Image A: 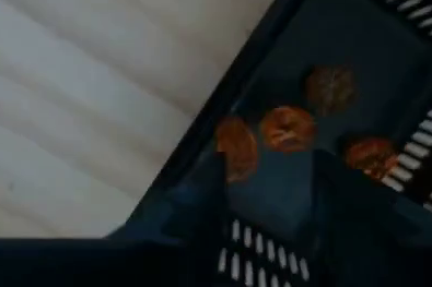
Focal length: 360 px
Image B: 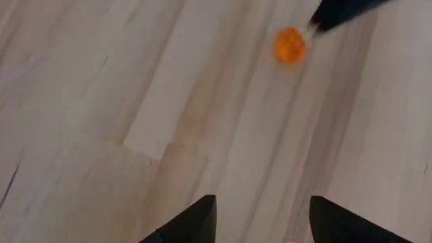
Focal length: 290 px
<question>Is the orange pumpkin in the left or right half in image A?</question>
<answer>right</answer>
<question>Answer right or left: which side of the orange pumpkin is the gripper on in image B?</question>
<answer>left</answer>
